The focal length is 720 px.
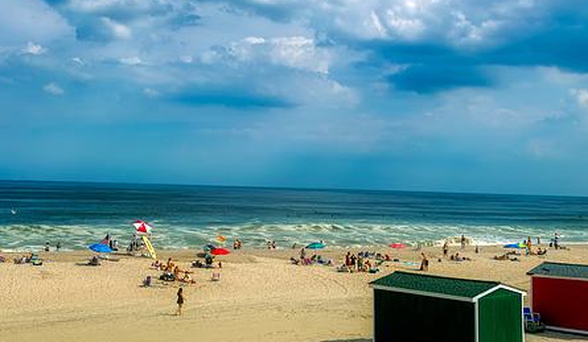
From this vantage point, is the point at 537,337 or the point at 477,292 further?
the point at 537,337

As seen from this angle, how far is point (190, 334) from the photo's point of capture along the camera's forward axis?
1910 centimetres

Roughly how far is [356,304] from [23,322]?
37.3ft

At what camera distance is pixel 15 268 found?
3107cm

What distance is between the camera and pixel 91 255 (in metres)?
38.1

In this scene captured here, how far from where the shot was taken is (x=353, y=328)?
67.8 feet

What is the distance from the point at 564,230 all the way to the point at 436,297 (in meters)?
64.6

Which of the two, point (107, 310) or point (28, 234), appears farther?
point (28, 234)

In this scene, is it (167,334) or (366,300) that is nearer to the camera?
(167,334)

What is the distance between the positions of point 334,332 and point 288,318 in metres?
2.32

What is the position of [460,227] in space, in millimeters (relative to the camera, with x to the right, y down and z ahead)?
(16556, 5778, 75189)

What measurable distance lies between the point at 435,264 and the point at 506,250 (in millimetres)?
11291

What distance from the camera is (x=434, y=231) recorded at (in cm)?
7001

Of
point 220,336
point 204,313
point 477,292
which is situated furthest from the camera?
point 204,313

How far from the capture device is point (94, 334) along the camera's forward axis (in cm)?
1876

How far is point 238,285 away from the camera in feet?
95.0

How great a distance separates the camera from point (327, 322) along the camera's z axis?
21.4 m

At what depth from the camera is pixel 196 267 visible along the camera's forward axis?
3378cm

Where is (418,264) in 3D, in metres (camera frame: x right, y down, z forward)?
(6.50, 5.03, 39.45)

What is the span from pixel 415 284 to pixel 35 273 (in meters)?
18.9

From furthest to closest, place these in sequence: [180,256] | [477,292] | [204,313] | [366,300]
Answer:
[180,256] → [366,300] → [204,313] → [477,292]

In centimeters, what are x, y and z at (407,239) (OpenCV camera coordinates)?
(911, 566, 6034)

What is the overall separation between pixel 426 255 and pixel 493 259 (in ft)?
12.3
